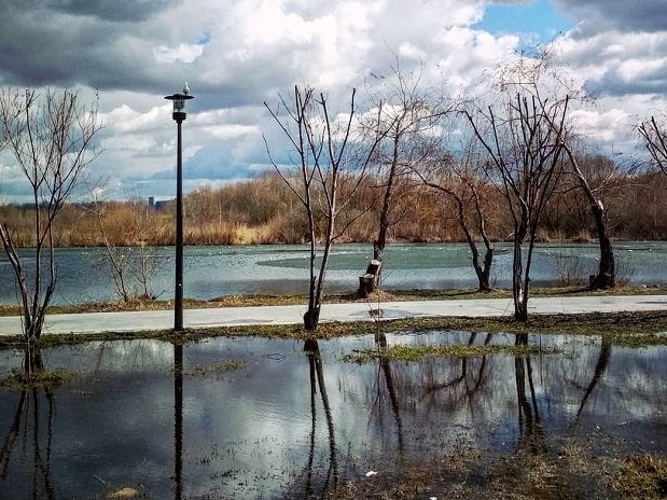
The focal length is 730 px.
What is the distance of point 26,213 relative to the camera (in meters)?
38.7

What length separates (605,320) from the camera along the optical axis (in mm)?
12720

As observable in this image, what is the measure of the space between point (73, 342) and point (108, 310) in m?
4.11

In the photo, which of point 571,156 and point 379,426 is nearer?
point 379,426

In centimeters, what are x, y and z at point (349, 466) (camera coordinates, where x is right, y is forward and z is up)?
(12, 558, -165)

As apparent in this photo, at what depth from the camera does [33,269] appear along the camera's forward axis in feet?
100

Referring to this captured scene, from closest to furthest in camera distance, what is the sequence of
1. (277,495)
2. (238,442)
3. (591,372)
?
1. (277,495)
2. (238,442)
3. (591,372)

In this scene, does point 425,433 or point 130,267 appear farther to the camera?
point 130,267

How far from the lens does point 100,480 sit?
533cm

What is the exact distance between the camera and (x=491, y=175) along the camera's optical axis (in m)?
18.5

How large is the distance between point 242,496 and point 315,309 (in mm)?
6729

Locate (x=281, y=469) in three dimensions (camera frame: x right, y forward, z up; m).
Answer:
(-0.39, 5.54, -1.66)

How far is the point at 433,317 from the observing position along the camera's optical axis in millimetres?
13197

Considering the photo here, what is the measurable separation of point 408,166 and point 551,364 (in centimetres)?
986

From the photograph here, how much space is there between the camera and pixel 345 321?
500 inches

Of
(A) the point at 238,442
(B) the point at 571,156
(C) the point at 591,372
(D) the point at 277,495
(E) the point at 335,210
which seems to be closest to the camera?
(D) the point at 277,495

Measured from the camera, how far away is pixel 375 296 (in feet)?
55.3

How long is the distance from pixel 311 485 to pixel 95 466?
5.71ft

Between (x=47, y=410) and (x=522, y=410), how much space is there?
4.71 metres

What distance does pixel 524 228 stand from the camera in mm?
12298

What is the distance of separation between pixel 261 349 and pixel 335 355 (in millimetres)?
1178

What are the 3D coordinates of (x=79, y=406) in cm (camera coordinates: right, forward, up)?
(-258, 742, -159)

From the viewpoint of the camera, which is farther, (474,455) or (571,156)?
(571,156)
